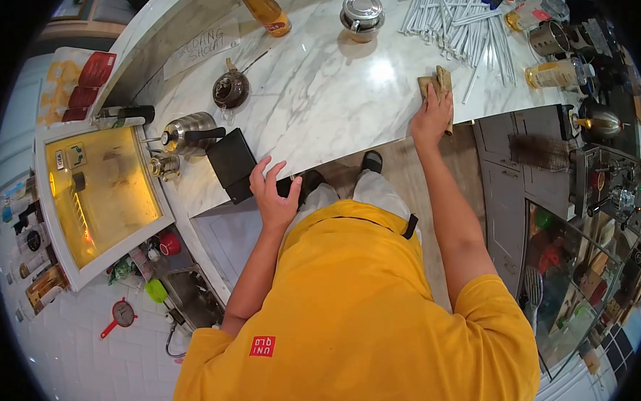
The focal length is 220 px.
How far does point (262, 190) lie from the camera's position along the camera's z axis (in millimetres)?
436

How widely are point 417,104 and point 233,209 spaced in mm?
824

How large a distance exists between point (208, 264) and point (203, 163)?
38.0 centimetres

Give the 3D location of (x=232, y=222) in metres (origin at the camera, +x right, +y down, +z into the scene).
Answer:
(-0.393, 0.097, 0.924)

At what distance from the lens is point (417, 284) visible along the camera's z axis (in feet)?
0.98

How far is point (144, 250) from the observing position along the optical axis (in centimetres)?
75.6

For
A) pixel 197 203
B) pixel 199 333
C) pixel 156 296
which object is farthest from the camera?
pixel 156 296

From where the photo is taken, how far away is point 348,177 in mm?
1458

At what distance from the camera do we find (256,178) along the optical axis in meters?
0.44

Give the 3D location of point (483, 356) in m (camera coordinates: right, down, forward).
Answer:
(0.152, 0.145, 0.123)

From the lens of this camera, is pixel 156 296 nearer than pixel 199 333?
No

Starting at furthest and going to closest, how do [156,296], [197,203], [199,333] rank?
[156,296] > [197,203] > [199,333]

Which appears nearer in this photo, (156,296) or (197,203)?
(197,203)

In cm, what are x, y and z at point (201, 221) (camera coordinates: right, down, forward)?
(-43.5, 7.1, 71.6)

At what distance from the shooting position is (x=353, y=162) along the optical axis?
4.463ft

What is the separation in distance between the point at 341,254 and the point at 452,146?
128.3cm

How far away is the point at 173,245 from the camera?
692 mm

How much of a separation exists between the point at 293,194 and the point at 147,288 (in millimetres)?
1025

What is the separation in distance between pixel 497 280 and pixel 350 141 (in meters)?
0.43

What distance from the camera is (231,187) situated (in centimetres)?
59.2

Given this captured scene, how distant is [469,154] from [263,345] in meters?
1.53

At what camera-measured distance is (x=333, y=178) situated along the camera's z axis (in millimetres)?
1444
